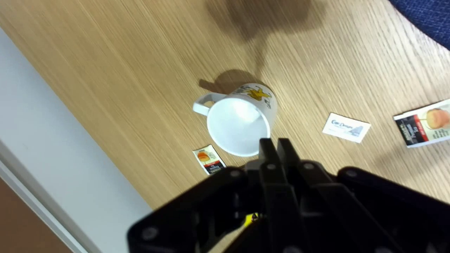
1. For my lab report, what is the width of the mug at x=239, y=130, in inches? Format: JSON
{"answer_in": 4.0}
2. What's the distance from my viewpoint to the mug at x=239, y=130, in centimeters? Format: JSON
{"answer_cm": 41.1}
